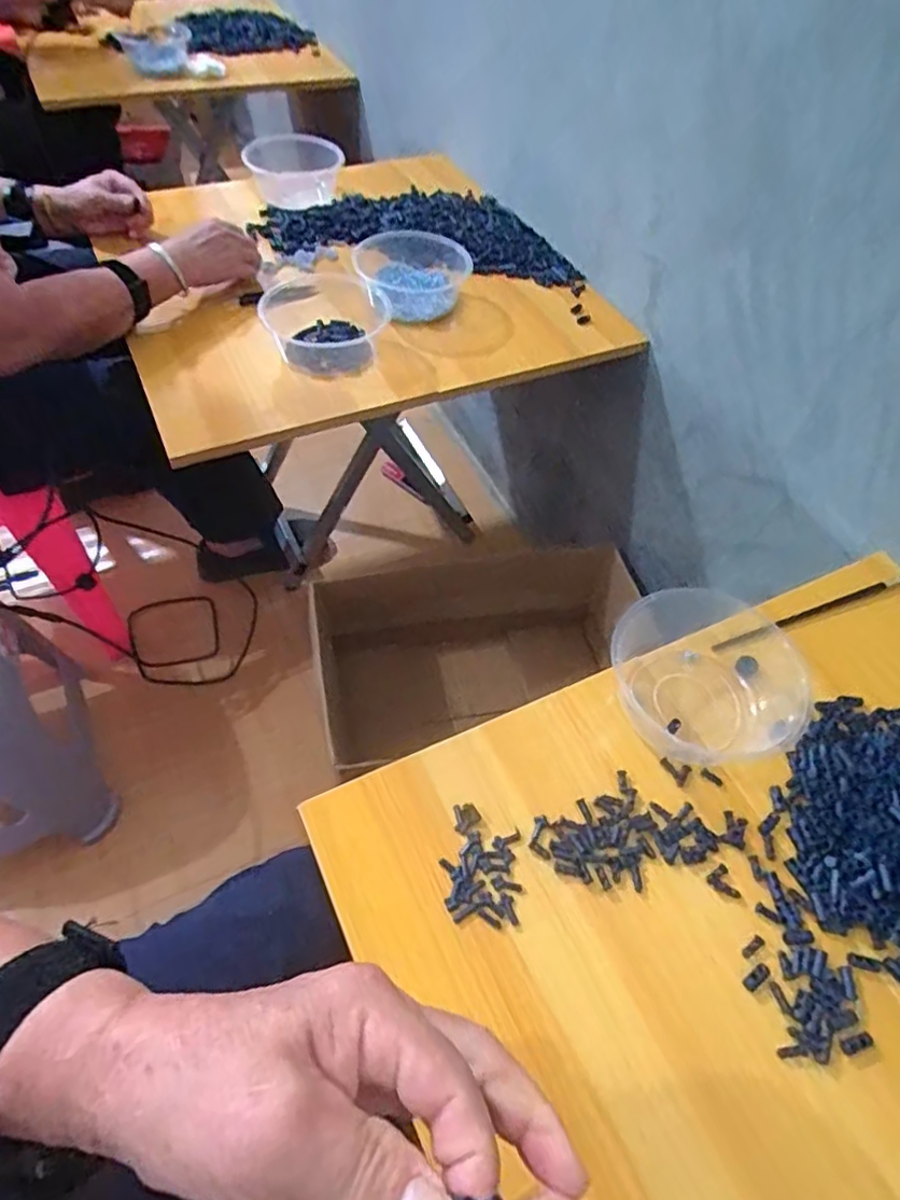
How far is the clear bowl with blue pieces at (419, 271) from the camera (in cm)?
87.1
